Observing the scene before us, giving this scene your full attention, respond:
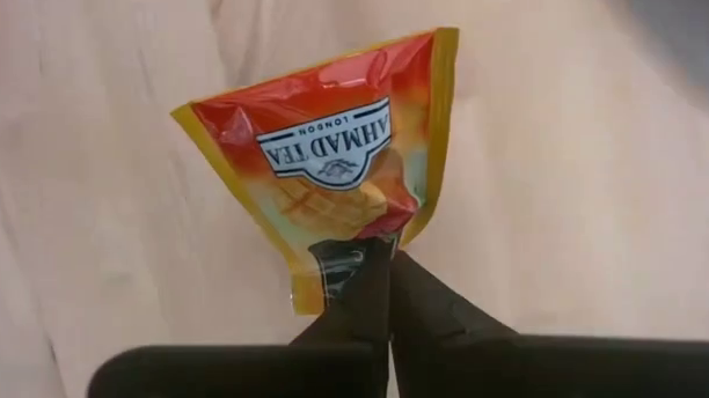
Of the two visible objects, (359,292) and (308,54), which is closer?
(359,292)

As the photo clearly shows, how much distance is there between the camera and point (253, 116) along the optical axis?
3.16 inches

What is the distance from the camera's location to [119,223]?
13.8 centimetres

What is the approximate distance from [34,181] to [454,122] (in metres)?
0.160

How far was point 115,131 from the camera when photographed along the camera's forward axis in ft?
0.456

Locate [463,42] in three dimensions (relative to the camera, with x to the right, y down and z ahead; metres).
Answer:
(0.041, -0.059, 0.142)

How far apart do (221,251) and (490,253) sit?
104 millimetres

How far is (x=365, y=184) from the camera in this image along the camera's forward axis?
3.58 inches

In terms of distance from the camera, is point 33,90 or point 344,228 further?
point 33,90

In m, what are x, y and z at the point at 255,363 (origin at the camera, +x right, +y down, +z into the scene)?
(-0.009, 0.015, 0.034)

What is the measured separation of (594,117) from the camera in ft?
0.477

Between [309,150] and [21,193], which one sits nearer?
[309,150]

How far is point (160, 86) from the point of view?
13.9 centimetres

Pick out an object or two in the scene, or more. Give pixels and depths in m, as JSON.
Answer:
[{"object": "orange-yellow tea sachet", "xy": [329, 155], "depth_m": 0.085}]

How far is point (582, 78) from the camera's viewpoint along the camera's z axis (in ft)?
0.474

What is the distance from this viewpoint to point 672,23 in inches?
5.68

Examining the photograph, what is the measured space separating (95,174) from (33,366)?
7.9 cm

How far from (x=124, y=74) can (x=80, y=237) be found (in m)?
0.063
